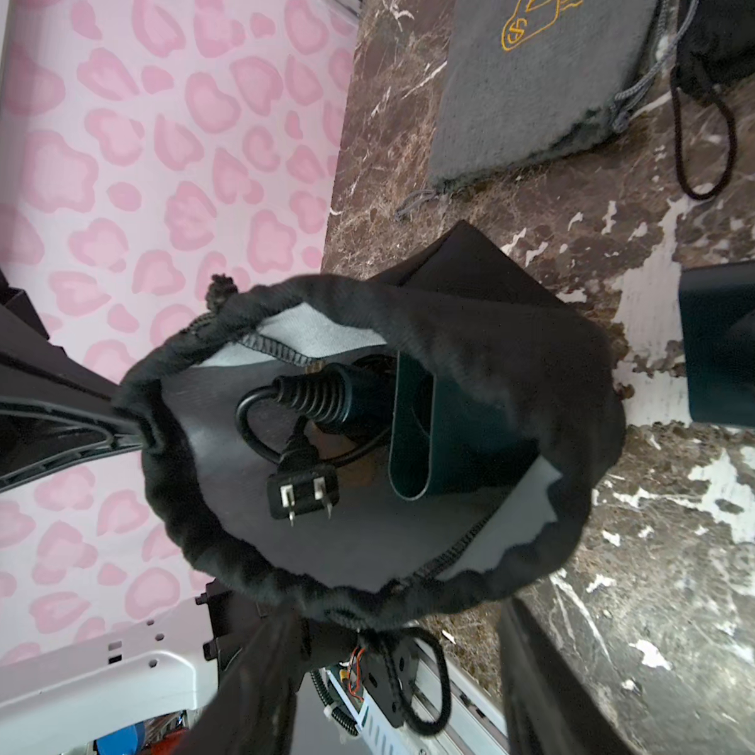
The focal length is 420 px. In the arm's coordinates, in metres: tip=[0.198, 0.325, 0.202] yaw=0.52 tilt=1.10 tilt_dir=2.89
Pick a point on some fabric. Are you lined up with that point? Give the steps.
Fabric: pixel (545, 58)
Spot straight below the gripper: (726, 542)
Gap right in the image ≈ -0.072 m
Gap up in the image ≈ 0.320 m
Image right, in the arm's axes = (cos(yaw), sin(yaw)) = (cos(0.52), sin(0.52)) = (0.868, 0.497)
Image up, in the arm's axes = (-sin(yaw), cos(yaw)) = (-0.497, 0.868)
Move = gap right * image right + gap up * image up = -0.072 * (0.868, 0.497) + 0.320 * (-0.497, 0.868) = (-0.222, 0.242) m
Goal = tip + move = (0.198, 0.325) + (-0.222, 0.242) = (-0.024, 0.567) m
Distance to move = sqrt((-0.222)^2 + 0.242^2) = 0.328 m
Lined up (within 0.02 m)? 0.328 >= 0.02, so no
